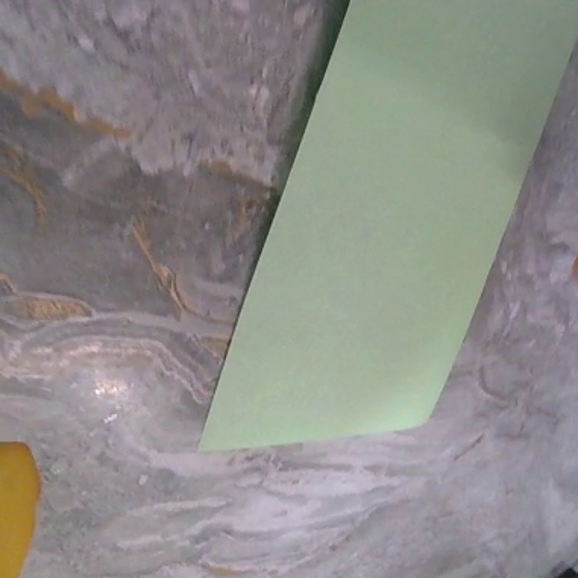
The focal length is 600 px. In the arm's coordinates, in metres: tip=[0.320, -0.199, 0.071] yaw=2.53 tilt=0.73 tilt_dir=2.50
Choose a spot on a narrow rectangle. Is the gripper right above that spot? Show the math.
Narrow rectangle: at (433, 173)
Going straight down, the gripper lands at: (155, 323)
Offset right in the image ≈ 0.089 m
Offset up in the image ≈ 0.015 m
Image right, in the arm's axes = (cos(yaw), sin(yaw)) = (cos(2.53), sin(2.53)) = (-0.819, 0.574)
Image up, in the arm's axes = (-sin(yaw), cos(yaw)) = (-0.574, -0.819)
Move = offset right × image right + offset up × image up = 0.089 × (-0.819, 0.574) + 0.015 × (-0.574, -0.819) = (-0.082, 0.039) m
Target = tip + move = (0.320, -0.199) + (-0.082, 0.039) = (0.238, -0.160) m
Length of the move = √((-0.082)² + 0.039²) = 0.091 m
Lined up (within 0.02 m)? 0.091 ≥ 0.02, so no
